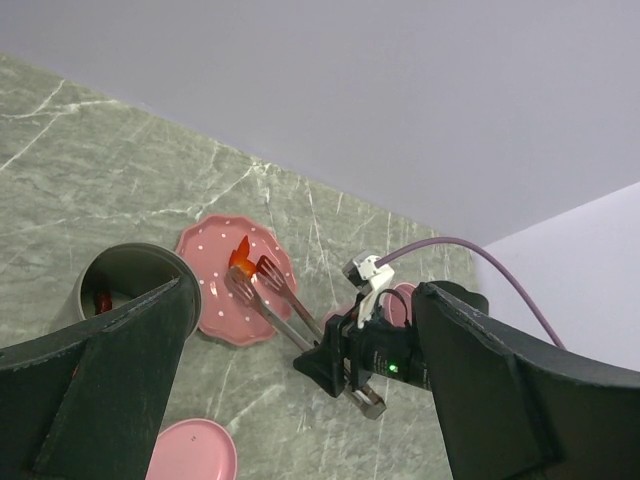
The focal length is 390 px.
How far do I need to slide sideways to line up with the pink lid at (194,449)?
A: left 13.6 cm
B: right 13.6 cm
A

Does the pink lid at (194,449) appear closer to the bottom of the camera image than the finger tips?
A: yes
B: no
A

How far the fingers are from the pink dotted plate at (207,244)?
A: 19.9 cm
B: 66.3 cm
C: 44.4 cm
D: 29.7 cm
C

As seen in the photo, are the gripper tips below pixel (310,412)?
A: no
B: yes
A

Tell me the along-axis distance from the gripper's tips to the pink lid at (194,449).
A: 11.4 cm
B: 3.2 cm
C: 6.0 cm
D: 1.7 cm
D

